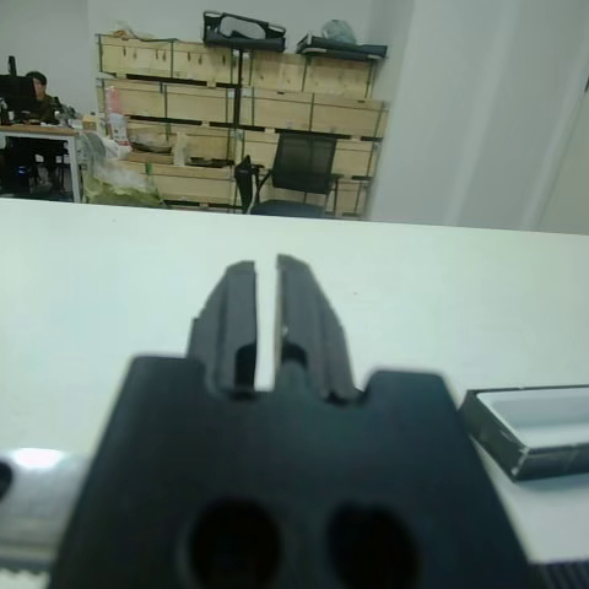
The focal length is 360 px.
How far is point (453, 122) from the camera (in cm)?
268.7
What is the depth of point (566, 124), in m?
2.64
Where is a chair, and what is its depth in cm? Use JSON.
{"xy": [303, 171], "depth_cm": 265.7}
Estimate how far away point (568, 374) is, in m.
0.28
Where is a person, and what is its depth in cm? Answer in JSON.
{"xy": [34, 92], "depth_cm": 315.6}
